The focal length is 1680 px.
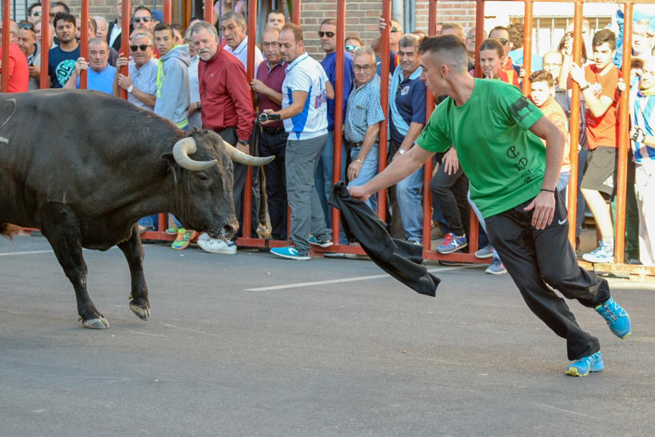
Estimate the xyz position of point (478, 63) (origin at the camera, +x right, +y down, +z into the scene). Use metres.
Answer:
(1.43, -1.47, 15.96)

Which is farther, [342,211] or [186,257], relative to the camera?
[186,257]

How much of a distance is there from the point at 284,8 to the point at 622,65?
30.7 feet

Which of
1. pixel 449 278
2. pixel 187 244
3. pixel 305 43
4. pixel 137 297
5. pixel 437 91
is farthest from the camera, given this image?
pixel 305 43

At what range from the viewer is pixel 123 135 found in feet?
37.1

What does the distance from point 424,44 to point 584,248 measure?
9549 millimetres

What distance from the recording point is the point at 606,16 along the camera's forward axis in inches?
909

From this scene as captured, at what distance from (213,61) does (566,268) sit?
28.3 ft

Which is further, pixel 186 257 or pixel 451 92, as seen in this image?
pixel 186 257

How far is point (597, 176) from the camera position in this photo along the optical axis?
1596cm

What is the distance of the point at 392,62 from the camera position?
18147 millimetres

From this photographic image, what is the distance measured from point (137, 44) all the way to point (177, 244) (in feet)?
7.10

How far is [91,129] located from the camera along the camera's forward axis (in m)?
11.4

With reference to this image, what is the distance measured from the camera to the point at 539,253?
9138mm

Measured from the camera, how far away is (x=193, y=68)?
18083 mm

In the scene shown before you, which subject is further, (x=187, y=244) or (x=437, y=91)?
(x=187, y=244)

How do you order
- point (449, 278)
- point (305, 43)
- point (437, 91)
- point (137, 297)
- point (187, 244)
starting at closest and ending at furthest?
point (437, 91) < point (137, 297) < point (449, 278) < point (187, 244) < point (305, 43)

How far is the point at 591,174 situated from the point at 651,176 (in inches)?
26.6

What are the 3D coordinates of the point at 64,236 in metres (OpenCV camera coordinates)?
(-1.77, 0.12, 11.31)

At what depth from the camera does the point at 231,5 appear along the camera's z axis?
2307 cm

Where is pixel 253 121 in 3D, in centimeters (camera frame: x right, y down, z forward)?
(-75, -99, 1709)

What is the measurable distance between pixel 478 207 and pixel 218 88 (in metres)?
7.98

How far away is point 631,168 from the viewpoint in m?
16.2
